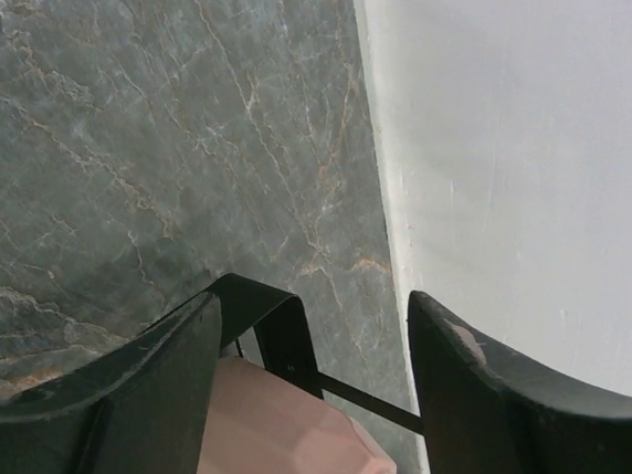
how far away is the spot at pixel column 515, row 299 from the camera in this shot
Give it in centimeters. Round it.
45 cm
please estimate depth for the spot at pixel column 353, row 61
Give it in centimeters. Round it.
37 cm
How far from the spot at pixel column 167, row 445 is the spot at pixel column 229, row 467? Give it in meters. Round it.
0.15 m
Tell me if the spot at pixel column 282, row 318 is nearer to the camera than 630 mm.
Yep
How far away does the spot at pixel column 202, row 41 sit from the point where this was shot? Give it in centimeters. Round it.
26 cm
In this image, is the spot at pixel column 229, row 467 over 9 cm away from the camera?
Yep
